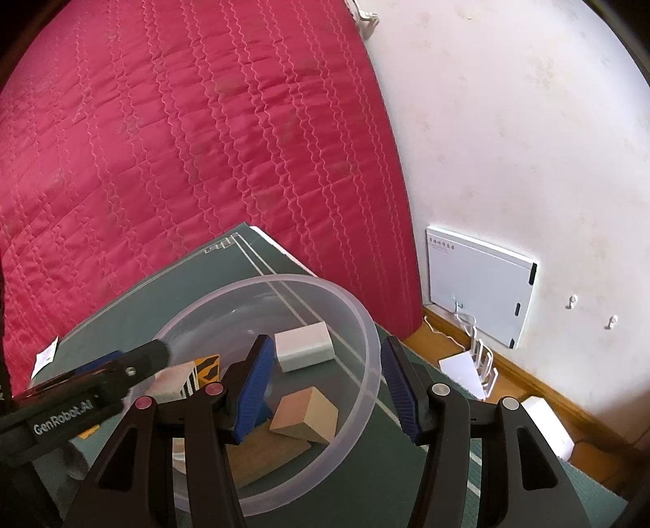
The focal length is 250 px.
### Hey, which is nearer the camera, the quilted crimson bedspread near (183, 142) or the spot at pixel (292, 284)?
the spot at pixel (292, 284)

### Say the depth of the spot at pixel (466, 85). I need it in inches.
about 15.6 inches

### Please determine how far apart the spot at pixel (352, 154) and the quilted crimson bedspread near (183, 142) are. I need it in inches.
about 17.3 inches

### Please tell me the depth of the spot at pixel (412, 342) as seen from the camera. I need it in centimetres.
about 98.7 centimetres

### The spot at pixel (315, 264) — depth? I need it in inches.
about 26.6 inches

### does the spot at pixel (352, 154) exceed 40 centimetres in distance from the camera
yep

